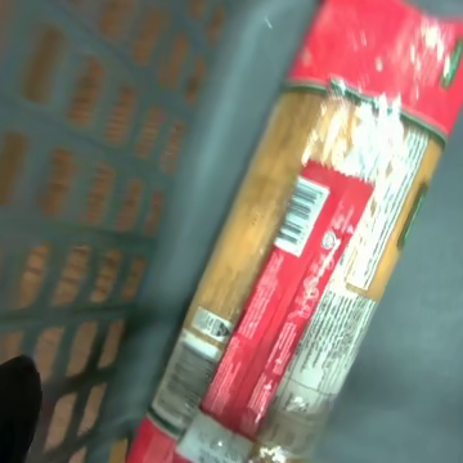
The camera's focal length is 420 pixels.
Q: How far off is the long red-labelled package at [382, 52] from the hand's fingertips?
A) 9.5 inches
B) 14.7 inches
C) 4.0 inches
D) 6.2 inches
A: D) 6.2 inches
